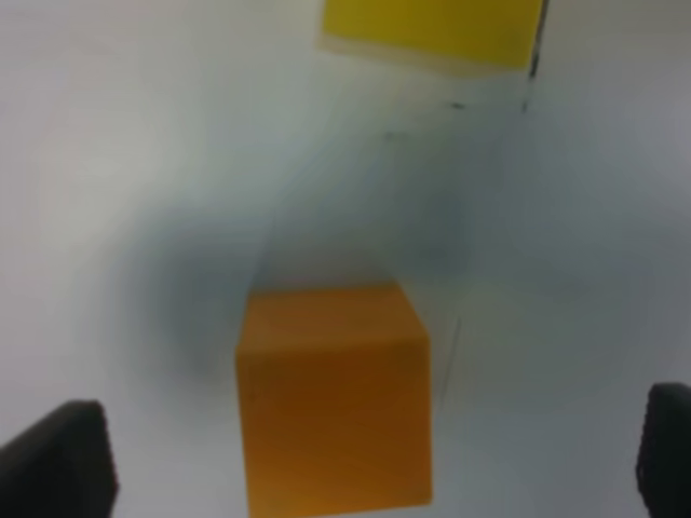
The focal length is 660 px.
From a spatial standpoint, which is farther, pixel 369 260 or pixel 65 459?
pixel 369 260

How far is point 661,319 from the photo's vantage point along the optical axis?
184 millimetres

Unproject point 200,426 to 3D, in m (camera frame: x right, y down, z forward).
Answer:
(-0.039, 0.044, 0.175)

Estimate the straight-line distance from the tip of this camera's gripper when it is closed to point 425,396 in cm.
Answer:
2.2

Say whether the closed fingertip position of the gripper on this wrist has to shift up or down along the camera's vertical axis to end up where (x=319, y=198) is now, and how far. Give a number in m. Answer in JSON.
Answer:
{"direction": "up", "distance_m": 0.046}

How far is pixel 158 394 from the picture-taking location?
17.2 centimetres

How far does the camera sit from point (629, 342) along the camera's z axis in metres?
0.184

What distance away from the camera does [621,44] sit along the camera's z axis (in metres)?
0.169

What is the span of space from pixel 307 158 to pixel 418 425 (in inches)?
2.78

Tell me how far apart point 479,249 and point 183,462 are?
97 mm

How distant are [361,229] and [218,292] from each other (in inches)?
1.58

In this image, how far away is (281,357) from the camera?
0.431ft

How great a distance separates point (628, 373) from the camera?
186mm

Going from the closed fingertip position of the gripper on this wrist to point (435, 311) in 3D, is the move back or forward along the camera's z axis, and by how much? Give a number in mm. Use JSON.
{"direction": "forward", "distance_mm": 56}

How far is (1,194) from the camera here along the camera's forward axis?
0.158 metres

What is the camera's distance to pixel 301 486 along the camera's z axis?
136mm

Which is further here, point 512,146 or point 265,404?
point 512,146

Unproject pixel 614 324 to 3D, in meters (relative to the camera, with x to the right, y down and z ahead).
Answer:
(0.074, 0.018, 0.183)

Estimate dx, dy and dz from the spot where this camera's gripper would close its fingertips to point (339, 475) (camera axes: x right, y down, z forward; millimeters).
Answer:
(-4, 15, 17)

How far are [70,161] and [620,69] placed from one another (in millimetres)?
139

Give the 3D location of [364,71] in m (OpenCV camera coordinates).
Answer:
(0.004, -0.046, 0.163)

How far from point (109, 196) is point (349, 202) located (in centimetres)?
5.9

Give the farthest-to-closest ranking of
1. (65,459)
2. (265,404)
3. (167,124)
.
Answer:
(167,124) > (265,404) > (65,459)

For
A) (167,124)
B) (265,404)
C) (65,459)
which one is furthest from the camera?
(167,124)

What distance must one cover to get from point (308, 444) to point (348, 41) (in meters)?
0.094

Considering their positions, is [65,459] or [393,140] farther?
[393,140]

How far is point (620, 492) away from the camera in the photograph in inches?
7.60
